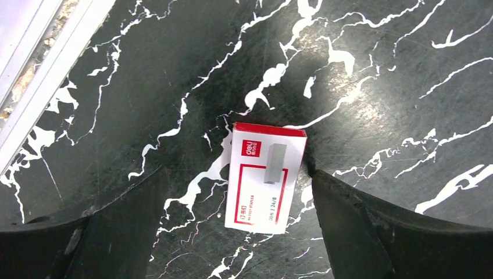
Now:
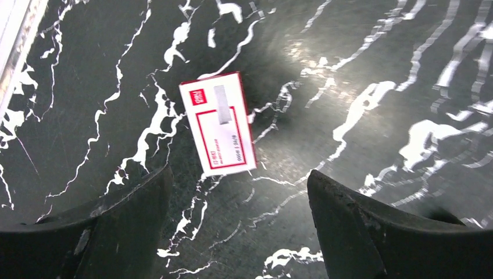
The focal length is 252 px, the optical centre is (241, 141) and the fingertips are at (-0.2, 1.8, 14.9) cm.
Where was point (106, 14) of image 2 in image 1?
[183, 37]
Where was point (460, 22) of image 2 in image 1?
out of view
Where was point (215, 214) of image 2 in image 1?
[259, 265]
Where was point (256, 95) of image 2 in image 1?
[342, 156]
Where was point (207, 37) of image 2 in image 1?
[304, 85]
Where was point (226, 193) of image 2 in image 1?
[277, 247]
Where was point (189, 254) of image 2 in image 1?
out of view
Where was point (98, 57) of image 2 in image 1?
[161, 86]
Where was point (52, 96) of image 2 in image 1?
[94, 120]
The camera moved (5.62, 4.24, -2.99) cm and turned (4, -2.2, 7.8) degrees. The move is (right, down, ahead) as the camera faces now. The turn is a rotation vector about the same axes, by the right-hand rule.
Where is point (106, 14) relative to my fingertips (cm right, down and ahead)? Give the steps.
In image 1: (183, 37)
Lens distortion: small
Without the rotation = (183, 37) rotated by (-4, 2.2, -7.8) degrees = (182, 66)
Disparity in x = 182 − 106 = 76 px
Pixels from centre = 182 − 241 = -59 px
Depth = (focal length × move right − pixels from centre × move ahead) ÷ disparity = (252 × 5.62 − (-59) × (-2.99)) ÷ 76 = (1416.24 − 176.41) ÷ 76 = 1239.83 ÷ 76 = 16.3 cm
Right of the camera ≈ -8.9 cm
Down from the camera ≈ -8.4 cm
Offset = (right, down, depth) − fingertips = (-8.9, -8.4, 16.3) − (-0.2, 1.8, 14.9) = (-8.7, -10.2, 1.4) cm
Between the fingers? no
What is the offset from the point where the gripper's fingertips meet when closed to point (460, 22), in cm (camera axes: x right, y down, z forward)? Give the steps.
In image 1: out of view, so can't triangulate
Depth ≈ 15.1 cm
Right of the camera ≈ 13.3 cm
Down from the camera ≈ -7.3 cm
Offset = (right, down, depth) − fingertips = (13.3, -7.3, 15.1) − (-0.2, 1.8, 14.9) = (13.5, -9.1, 0.2) cm
Between the fingers? no
